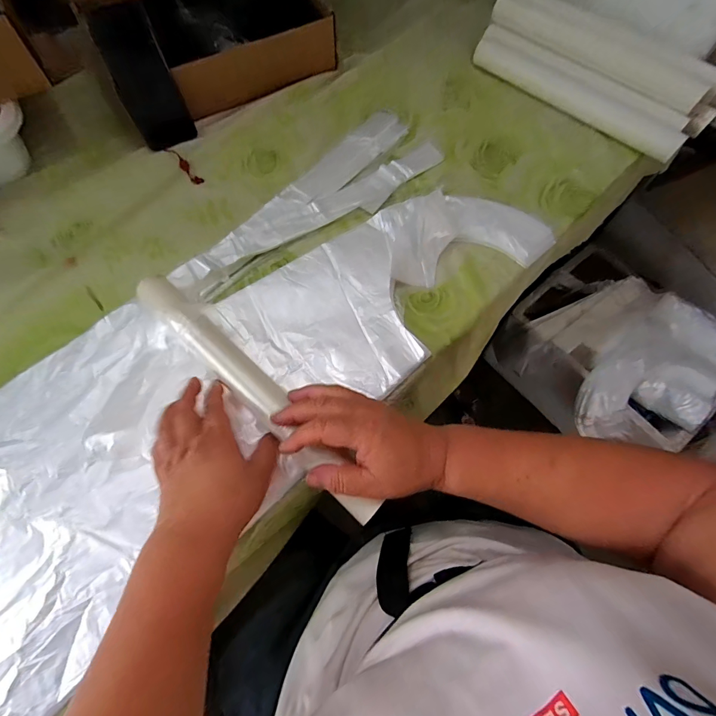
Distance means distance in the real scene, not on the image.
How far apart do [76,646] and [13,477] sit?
0.178 m

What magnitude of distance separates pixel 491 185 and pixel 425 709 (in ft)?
1.932

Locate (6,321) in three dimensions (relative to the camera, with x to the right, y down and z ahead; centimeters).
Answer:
(-44.1, -4.5, 46.4)

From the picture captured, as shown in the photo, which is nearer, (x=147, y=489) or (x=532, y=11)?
(x=147, y=489)

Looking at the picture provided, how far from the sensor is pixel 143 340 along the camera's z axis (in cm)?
42.7

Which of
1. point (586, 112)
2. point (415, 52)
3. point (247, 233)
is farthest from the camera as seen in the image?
point (415, 52)

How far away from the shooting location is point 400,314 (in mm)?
471

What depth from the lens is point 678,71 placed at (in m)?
0.537

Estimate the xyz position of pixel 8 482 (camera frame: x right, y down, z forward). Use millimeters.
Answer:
(-360, 128, 381)

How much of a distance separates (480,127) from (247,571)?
28.68 inches

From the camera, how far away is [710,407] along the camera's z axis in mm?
754

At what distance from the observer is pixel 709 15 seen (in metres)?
0.551

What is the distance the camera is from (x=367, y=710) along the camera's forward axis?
0.716 ft

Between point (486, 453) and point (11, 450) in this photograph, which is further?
point (11, 450)

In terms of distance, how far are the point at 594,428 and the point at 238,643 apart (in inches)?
32.24

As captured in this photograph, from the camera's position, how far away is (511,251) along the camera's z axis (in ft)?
1.610

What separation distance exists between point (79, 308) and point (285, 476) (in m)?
0.353

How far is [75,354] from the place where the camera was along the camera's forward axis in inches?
17.09

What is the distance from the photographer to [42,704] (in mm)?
313

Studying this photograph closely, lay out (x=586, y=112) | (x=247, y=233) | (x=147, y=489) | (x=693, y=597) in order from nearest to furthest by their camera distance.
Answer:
(x=693, y=597), (x=147, y=489), (x=247, y=233), (x=586, y=112)

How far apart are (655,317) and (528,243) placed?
59.9cm

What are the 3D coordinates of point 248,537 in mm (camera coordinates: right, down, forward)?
(-108, 178, 366)

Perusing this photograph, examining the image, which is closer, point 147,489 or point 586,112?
point 147,489
